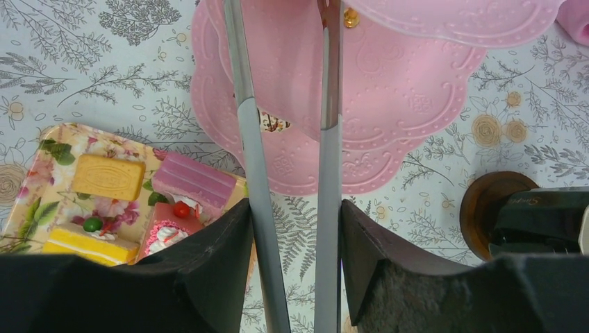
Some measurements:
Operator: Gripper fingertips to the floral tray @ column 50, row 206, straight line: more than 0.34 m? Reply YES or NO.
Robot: NO
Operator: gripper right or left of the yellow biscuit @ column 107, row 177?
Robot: Right
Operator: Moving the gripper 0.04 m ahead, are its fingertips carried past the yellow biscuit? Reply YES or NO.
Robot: NO
